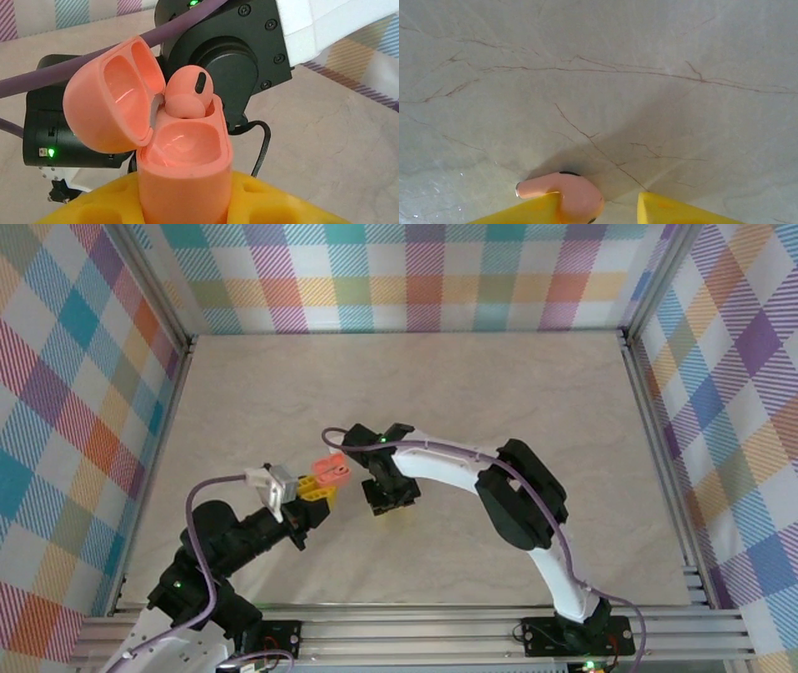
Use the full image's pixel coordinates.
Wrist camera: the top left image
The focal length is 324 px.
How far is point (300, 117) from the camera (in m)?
0.581
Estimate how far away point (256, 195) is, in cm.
7.3
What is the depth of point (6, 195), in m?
0.357
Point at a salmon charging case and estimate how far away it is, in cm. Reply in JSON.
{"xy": [182, 202], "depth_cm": 6.3}
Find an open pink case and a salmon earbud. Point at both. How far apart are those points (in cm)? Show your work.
Open pink case: at (181, 160), depth ≈ 7.1 cm
Salmon earbud: at (191, 93), depth ≈ 9.2 cm
Difference in the image plane ≈ 1.3 cm
Depth difference = 9.2 - 7.1 = 2.1 cm
Total distance = √(difference in the image plane² + depth difference²) = √(1.3² + 2.1²) = 2.5 cm
